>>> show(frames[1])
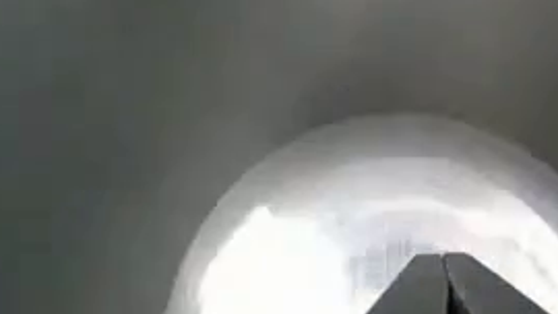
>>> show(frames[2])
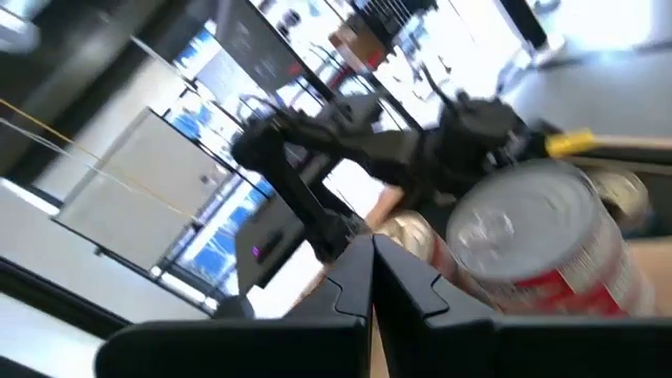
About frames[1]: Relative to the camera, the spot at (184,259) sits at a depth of 15.1 centimeters.
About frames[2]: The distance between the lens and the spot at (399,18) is 236.0 centimeters.
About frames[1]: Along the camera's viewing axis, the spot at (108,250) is 15.0 centimeters out.
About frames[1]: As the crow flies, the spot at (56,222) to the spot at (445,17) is 11.2 centimeters.
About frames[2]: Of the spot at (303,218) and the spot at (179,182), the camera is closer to the spot at (303,218).
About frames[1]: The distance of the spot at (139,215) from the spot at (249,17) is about 5.8 centimeters.
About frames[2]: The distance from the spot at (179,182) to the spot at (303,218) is 253.4 centimeters.
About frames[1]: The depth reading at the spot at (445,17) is 18.3 centimeters.
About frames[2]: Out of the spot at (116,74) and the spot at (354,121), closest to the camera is the spot at (354,121).
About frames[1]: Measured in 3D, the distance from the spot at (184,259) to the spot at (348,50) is 6.8 centimeters.
